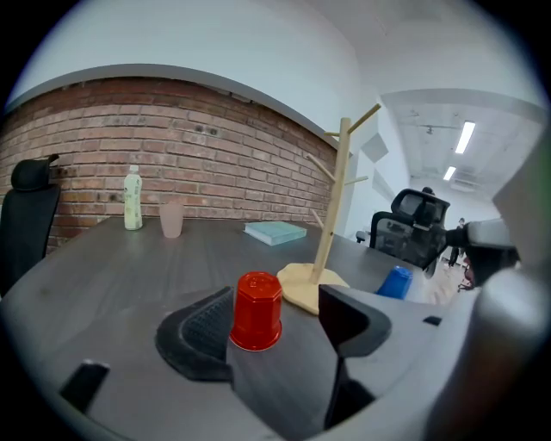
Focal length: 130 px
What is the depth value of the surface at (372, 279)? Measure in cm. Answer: I'd estimate 30.2 cm.
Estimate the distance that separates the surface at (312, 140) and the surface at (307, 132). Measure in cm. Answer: Close to 7.8 cm.
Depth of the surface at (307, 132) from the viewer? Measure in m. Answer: Maybe 0.837 m.
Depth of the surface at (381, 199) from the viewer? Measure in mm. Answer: I'd estimate 2078 mm.
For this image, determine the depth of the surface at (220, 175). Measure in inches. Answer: The surface at (220, 175) sits about 24.3 in away.
